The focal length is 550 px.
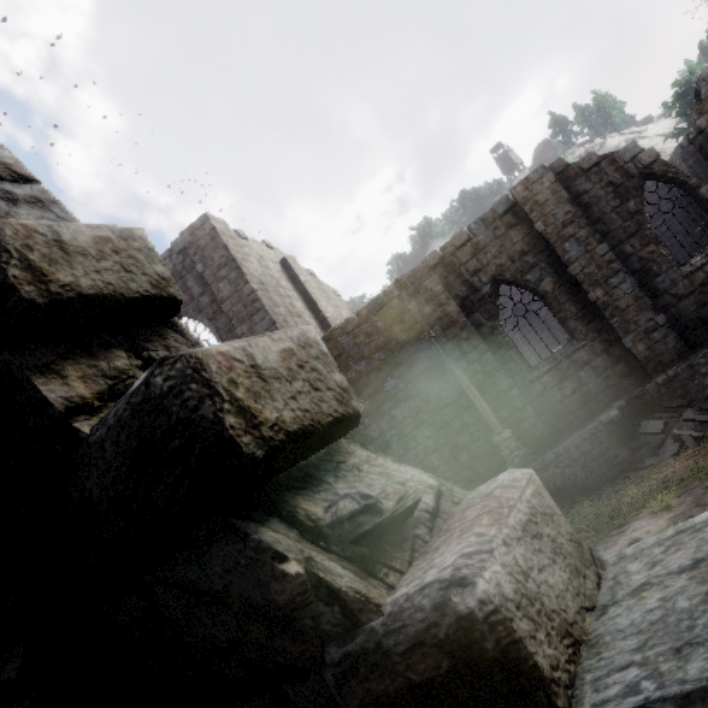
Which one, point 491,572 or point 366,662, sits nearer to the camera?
point 491,572

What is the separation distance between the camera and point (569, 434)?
1578 cm

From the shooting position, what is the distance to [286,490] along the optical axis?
1950mm

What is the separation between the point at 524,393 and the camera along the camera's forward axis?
1665 centimetres

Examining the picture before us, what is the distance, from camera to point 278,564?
5.45 ft

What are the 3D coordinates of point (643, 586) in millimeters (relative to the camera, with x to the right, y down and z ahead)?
(877, 705, 1596)

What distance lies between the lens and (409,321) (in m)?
17.8

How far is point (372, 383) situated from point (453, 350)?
2937 millimetres

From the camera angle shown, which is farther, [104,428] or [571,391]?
[571,391]

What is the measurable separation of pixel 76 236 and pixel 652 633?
98.8 inches

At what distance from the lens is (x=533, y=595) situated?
4.88 ft

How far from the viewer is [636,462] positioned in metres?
13.8

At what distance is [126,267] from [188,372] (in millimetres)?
1038

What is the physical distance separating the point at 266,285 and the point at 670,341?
44.3 feet

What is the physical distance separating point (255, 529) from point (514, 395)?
1563 cm

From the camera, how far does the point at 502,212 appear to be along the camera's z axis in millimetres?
16693

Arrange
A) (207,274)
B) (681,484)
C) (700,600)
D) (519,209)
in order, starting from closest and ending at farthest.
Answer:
(700,600) < (681,484) < (519,209) < (207,274)

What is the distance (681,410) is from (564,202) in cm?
685

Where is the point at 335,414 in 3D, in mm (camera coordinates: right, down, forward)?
(-65, 229, 2126)

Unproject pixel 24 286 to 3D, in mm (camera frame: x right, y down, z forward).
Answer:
(-1163, -242, 2116)

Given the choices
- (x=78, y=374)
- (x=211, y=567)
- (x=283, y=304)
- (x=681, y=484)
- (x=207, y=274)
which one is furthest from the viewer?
(x=283, y=304)

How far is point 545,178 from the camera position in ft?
52.5

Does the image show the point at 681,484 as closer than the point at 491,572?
No
